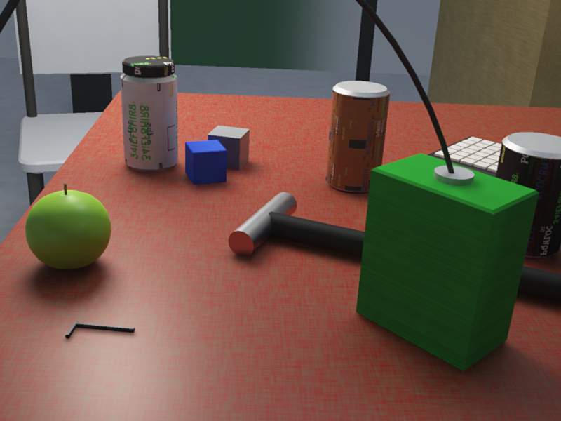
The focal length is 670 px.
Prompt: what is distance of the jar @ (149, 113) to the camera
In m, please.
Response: 0.797

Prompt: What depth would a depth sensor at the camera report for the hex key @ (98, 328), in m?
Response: 0.517

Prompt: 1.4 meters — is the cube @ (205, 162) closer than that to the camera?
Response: yes

